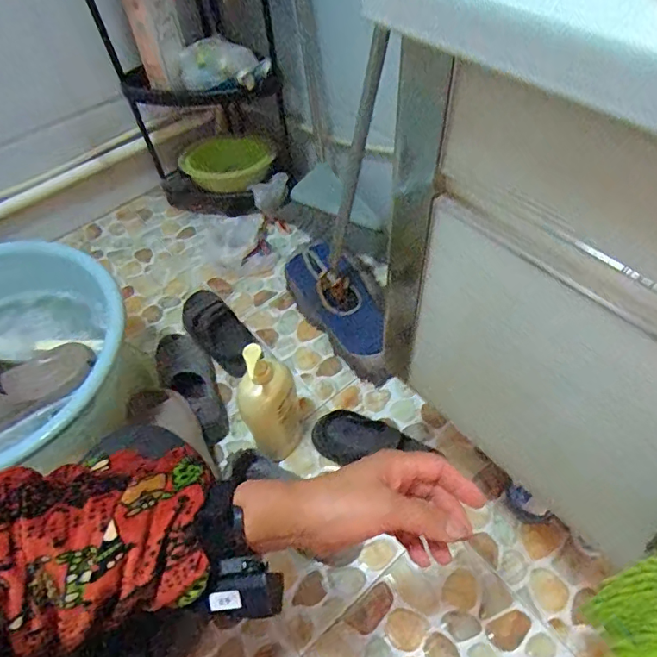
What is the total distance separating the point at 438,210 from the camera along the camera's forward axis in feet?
1.398

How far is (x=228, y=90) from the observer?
114.4 cm

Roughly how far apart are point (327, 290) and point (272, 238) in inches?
11.17

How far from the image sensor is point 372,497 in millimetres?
345

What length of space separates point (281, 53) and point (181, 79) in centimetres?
22.9

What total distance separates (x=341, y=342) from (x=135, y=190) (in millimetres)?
775

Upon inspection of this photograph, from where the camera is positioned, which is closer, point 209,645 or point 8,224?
point 209,645

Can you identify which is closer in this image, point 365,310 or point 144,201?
point 365,310

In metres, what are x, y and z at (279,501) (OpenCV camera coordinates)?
(-0.035, 0.125, 0.357)

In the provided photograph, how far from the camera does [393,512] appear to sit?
0.345 meters

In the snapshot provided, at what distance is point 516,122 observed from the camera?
0.379 meters

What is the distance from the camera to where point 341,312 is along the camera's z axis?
1.102 m

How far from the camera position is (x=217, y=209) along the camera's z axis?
1.337 metres

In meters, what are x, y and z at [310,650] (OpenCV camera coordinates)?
(-0.027, 0.487, 0.746)

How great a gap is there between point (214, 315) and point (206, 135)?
0.547 m

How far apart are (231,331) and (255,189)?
1.386ft

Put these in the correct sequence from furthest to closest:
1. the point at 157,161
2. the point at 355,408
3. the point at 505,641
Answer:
1. the point at 157,161
2. the point at 355,408
3. the point at 505,641

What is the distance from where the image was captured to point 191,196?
1.321 m

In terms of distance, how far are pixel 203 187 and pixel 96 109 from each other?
29.4cm

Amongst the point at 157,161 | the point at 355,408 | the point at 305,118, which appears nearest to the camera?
the point at 355,408

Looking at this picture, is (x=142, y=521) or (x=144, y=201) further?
(x=144, y=201)

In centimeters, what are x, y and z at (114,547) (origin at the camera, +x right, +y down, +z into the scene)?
(-14.5, 14.8, 33.5)

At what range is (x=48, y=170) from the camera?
1.205m
